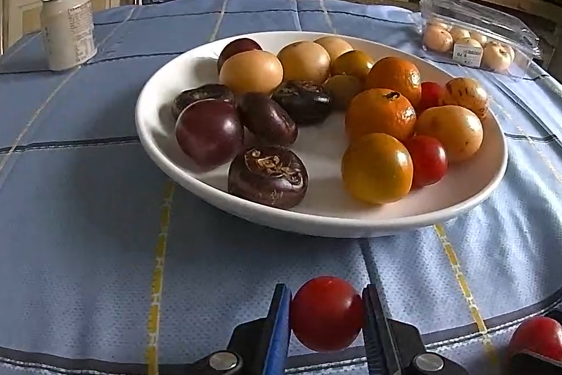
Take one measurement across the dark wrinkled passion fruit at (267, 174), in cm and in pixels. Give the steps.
Actual size ≈ 4.0 cm
Edge pixels: (230, 167), (307, 183)
Apparent size = √((307 − 230)² + (183 − 167)²) = 79 px
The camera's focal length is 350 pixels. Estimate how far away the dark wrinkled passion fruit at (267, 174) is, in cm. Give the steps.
Distance from the camera = focal length × actual size / apparent size = 350 × 4.0 / 79 = 17.7 cm
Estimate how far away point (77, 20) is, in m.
0.269
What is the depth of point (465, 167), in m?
0.218
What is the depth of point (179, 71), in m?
0.245
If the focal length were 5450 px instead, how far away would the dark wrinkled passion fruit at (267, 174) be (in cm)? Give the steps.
Distance from the camera = focal length × actual size / apparent size = 5450 × 4.0 / 79 = 275.9 cm
